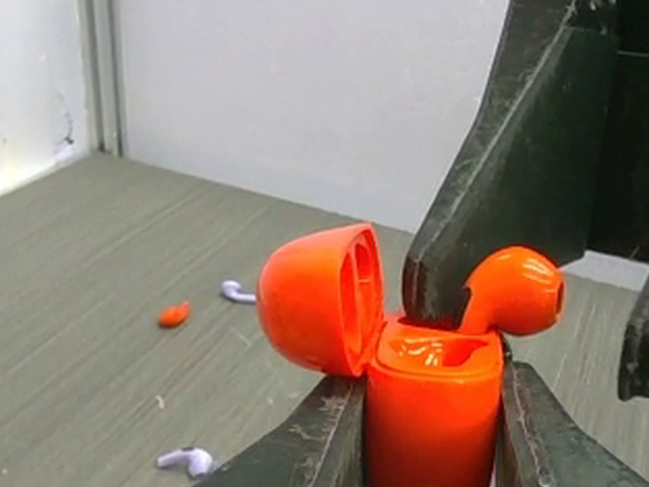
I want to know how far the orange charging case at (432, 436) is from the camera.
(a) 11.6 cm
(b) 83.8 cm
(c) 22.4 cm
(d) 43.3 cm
(a) 11.6 cm
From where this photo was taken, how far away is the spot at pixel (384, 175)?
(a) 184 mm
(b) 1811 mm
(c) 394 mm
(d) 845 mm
(d) 845 mm
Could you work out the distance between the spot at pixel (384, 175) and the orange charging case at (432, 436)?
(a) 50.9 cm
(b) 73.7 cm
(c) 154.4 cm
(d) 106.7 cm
(b) 73.7 cm
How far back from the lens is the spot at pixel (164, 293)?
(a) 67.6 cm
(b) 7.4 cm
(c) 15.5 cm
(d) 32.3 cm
(a) 67.6 cm
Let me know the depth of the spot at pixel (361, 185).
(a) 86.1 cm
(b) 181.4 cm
(a) 86.1 cm
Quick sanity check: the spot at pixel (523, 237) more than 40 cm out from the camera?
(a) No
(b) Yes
(a) No
